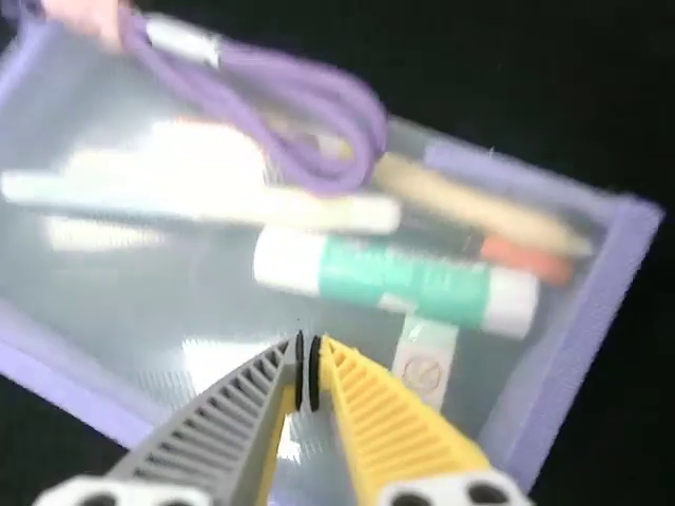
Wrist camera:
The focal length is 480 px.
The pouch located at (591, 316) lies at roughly 6 inches from the camera.
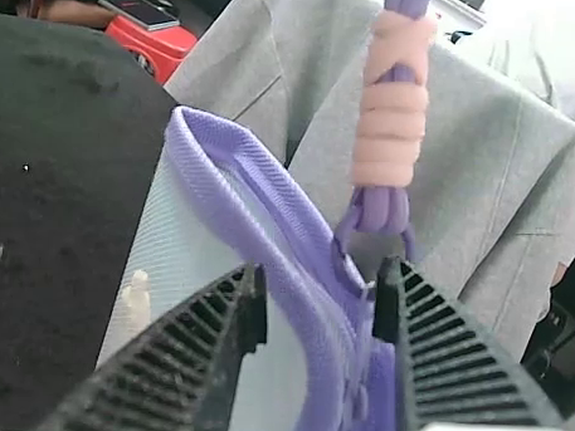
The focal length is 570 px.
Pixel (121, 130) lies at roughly 22 inches from the camera.
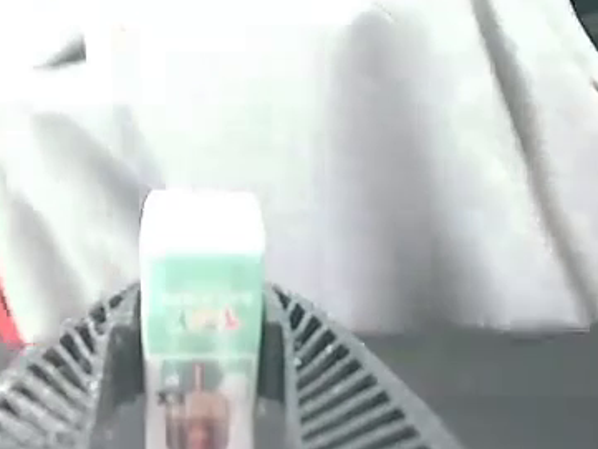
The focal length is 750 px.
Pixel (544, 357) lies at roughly 19 inches from the camera.
